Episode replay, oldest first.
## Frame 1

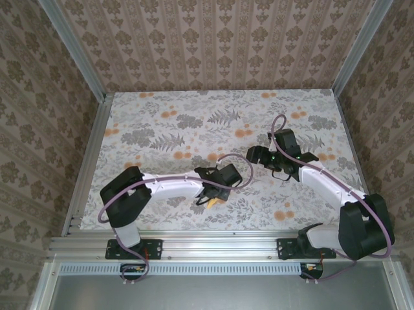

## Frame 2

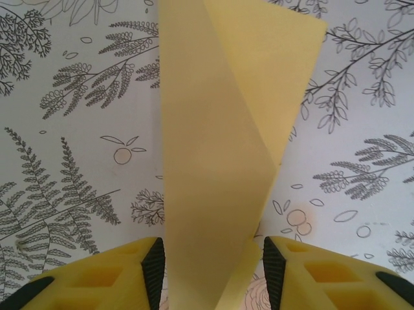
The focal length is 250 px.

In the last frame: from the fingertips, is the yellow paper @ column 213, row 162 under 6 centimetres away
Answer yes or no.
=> Yes.
